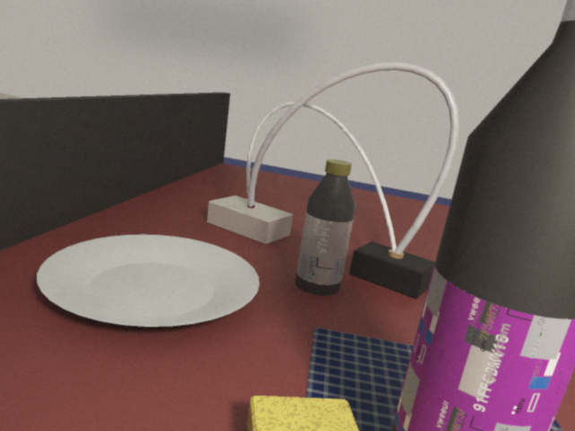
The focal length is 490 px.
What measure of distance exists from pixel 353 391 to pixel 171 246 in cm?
32.5

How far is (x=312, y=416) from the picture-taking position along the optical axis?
33.3cm

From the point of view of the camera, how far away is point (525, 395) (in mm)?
260

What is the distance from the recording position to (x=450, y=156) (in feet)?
2.062

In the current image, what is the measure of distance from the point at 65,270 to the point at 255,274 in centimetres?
21.2

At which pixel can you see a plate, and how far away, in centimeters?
[148,280], 55.8 centimeters

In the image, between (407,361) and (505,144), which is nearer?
(505,144)

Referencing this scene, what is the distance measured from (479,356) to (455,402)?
1.30 inches

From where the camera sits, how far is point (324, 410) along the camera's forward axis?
340mm

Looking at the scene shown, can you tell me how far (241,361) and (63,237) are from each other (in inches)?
13.97

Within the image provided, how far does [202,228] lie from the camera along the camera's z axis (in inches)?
30.33

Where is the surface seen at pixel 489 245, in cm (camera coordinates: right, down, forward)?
(10.3, 1.5, 25.1)

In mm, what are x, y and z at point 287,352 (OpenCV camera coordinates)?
(0, 132, 464)

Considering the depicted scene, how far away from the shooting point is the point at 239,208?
768 mm

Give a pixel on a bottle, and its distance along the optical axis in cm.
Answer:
(520, 266), 24.4 cm

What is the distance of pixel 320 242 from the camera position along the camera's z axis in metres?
0.576

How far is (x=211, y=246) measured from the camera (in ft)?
2.099

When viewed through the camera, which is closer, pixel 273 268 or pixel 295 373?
pixel 295 373
